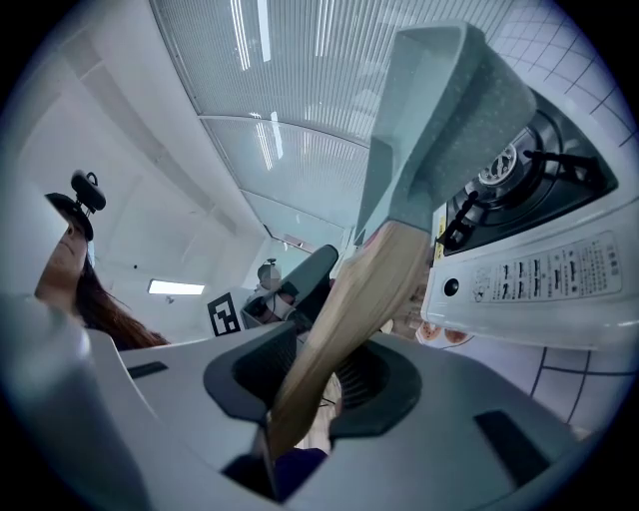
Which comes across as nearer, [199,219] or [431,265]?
[431,265]

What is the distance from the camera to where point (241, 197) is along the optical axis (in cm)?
193.6

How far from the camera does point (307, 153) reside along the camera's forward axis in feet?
3.158

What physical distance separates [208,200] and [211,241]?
0.917 m

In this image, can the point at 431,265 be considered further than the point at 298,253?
No

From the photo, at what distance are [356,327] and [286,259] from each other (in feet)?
12.435

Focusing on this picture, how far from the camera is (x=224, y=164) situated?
1.307 m

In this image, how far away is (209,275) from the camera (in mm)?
3148

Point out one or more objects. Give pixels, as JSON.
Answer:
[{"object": "black burner grate", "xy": [529, 165]}]

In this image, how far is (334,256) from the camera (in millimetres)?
183

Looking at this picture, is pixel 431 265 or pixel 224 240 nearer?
pixel 431 265

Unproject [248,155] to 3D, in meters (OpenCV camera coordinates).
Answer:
(-0.643, -0.883, 1.145)

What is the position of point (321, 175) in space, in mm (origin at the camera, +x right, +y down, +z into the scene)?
(18, -625, 1127)

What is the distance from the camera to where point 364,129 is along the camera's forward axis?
25.84 inches

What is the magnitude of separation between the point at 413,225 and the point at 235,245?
13.614ft

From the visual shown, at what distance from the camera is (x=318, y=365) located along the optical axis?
0.069 m

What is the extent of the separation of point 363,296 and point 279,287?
0.381 ft

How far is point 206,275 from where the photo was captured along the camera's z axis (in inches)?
119.58
